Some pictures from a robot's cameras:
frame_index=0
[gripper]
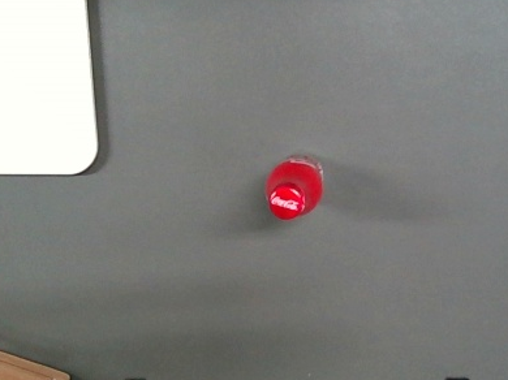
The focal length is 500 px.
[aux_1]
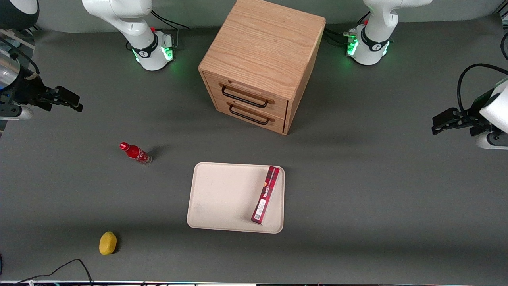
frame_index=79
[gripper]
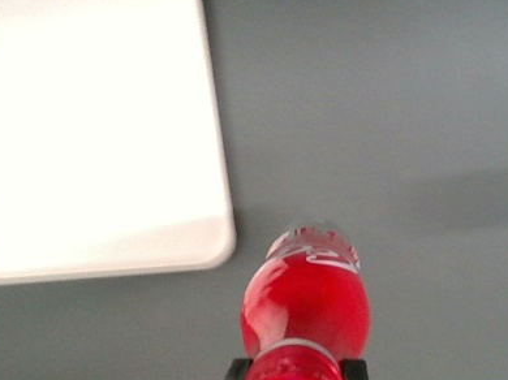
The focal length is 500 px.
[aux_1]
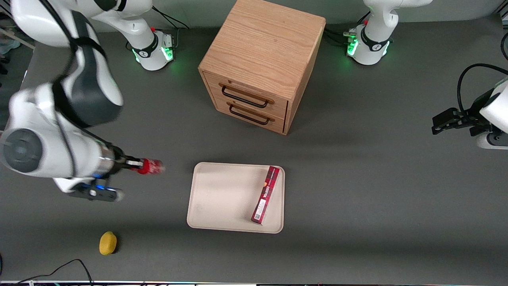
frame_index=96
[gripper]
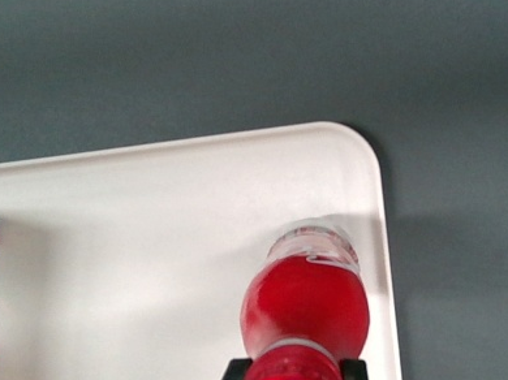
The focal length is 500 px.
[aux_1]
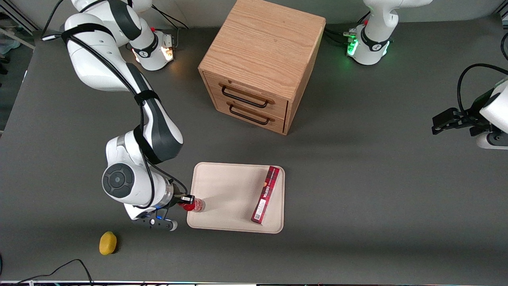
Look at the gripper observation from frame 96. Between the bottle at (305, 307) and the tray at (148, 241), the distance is 7.5in.
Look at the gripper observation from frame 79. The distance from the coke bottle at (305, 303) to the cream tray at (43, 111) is 14.5in.
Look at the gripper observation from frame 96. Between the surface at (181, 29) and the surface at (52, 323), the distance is 8.5in.
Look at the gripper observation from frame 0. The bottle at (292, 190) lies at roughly 15.2in from the camera.
